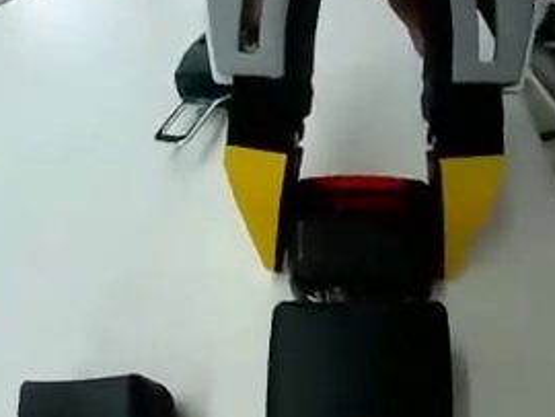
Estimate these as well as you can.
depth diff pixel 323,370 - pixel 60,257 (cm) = -7
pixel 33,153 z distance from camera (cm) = 24
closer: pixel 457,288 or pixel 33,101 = pixel 457,288
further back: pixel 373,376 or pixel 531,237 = pixel 531,237
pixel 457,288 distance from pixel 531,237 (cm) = 4
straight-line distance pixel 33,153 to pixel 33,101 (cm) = 7
